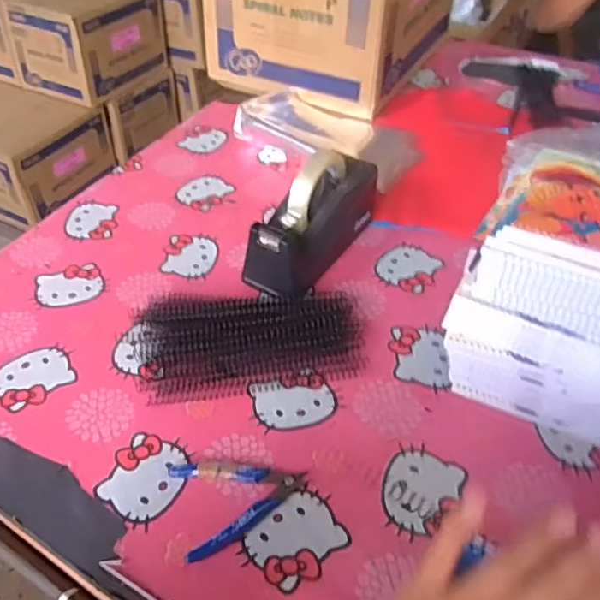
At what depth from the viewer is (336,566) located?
49.1 centimetres

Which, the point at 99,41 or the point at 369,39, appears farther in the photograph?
the point at 99,41

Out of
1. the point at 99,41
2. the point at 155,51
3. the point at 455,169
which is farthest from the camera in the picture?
the point at 155,51

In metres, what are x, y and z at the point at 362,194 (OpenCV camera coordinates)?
(0.078, -0.134, 0.752)

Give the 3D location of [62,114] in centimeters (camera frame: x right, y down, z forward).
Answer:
(-82.3, -64.2, 195.4)

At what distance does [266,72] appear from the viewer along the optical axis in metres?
1.058

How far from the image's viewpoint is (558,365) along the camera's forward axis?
0.552 meters

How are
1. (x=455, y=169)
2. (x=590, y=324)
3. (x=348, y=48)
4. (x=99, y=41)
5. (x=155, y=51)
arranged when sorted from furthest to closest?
(x=155, y=51) > (x=99, y=41) > (x=348, y=48) > (x=455, y=169) > (x=590, y=324)

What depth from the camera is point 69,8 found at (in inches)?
73.31

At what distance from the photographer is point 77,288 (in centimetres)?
70.8

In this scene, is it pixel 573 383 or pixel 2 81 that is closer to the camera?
pixel 573 383

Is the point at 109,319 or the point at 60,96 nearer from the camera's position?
the point at 109,319

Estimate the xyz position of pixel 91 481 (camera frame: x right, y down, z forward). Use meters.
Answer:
(-0.192, 0.166, 0.530)

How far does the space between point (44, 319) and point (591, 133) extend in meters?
0.723

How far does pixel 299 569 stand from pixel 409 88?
88.0cm

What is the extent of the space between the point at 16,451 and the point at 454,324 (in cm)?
43.6

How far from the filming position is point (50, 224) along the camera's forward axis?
80.3 cm

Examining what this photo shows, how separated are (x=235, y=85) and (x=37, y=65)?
130.8cm

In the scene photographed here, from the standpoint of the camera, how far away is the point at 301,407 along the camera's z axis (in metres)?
0.598

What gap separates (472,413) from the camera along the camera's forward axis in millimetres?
610

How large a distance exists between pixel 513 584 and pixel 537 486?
261mm

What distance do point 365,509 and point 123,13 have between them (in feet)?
6.705

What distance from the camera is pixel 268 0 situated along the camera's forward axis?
97.0 centimetres
